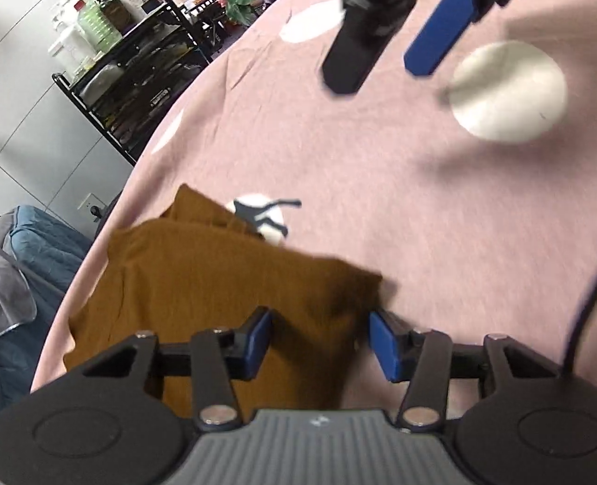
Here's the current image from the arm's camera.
The spot at pixel <276, 47> — depth? Write numbers in words.
=> thirty centimetres
hey which is further back, the spot at pixel <445, 136> or the spot at pixel <483, 309>
=> the spot at pixel <445, 136>
Work out how far the spot at pixel <393, 276> is from the camera's viewpoint. Write numbers in words.
=> fifteen centimetres
Please determine whether the spot at pixel <365, 21> is closer to the camera than the spot at pixel <450, 256>. (yes/no)
=> yes
